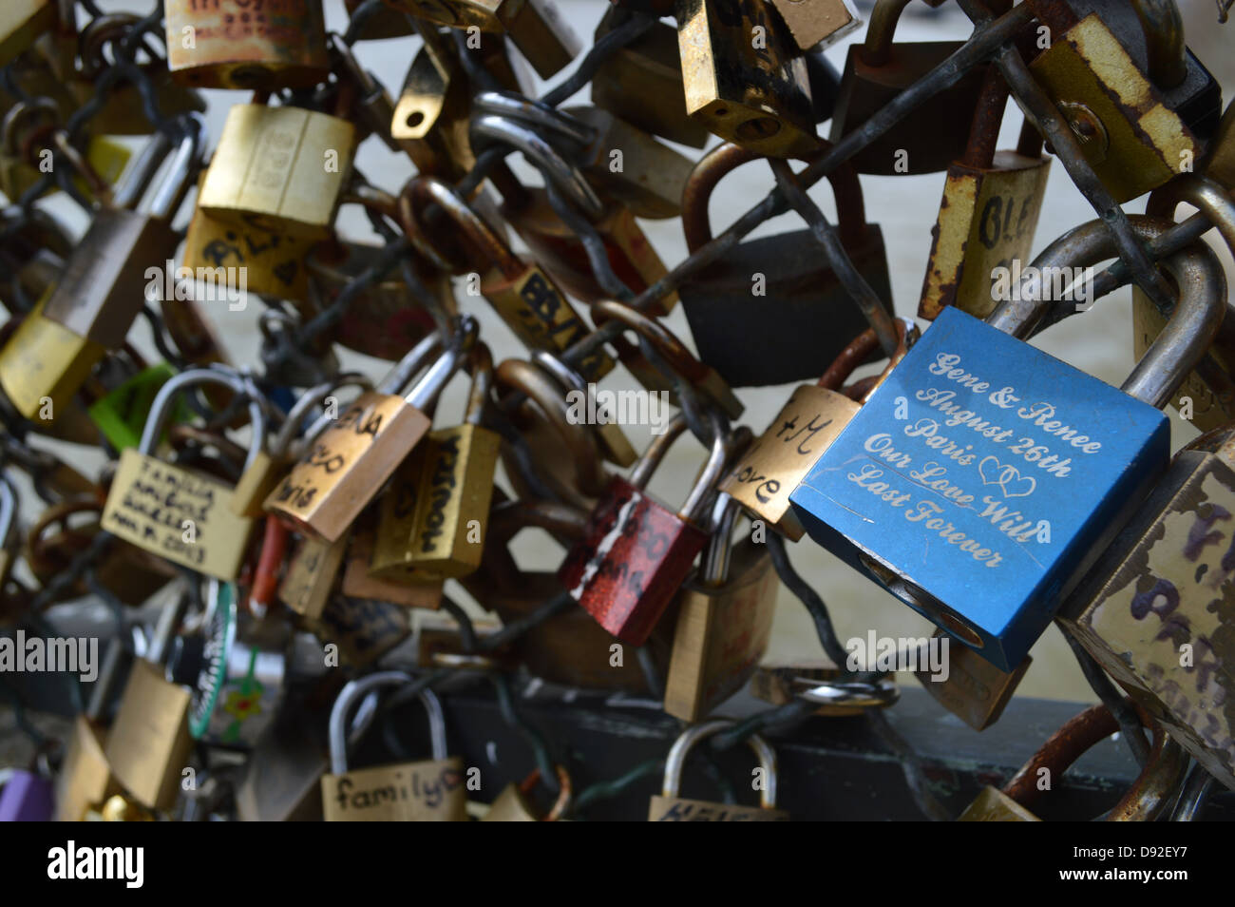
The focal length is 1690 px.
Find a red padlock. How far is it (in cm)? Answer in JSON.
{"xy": [641, 544], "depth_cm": 42.5}
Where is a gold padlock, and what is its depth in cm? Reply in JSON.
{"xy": [443, 492], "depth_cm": 44.3}
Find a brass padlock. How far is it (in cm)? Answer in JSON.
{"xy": [984, 210], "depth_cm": 37.6}
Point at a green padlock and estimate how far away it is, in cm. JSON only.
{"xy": [135, 407], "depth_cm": 57.7}
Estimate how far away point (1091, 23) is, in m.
0.355
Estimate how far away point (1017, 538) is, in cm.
33.3
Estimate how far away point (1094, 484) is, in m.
0.331
